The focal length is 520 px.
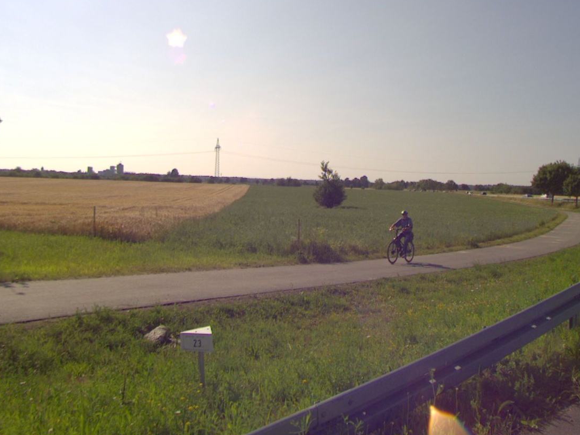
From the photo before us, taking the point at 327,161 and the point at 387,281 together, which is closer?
the point at 387,281

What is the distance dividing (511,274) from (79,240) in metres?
14.0

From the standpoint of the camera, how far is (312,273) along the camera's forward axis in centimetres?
1330

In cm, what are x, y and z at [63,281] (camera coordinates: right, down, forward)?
(-437, 119, 1004)

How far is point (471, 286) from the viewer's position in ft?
43.2

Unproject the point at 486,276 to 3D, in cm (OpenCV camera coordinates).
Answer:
(551, 157, 1513)

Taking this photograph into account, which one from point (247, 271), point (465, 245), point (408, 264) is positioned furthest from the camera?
point (465, 245)

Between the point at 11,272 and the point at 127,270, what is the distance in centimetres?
243

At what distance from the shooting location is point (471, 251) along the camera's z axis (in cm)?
2319

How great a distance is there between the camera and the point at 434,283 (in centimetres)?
1293

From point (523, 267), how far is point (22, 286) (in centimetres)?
1451

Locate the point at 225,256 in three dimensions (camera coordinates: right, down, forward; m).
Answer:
(-1.94, 1.11, 15.80)

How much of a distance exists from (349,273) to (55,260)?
737cm

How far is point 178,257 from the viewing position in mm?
14693

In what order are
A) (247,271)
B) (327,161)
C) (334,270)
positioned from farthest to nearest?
(327,161) → (334,270) → (247,271)

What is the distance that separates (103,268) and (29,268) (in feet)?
5.05

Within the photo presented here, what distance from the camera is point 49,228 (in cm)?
2026

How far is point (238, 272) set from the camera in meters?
12.7

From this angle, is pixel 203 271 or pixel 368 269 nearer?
pixel 203 271

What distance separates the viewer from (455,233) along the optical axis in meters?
27.6

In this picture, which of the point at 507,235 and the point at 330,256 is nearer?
the point at 330,256

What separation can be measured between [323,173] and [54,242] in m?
61.4

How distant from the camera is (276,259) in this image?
1561cm
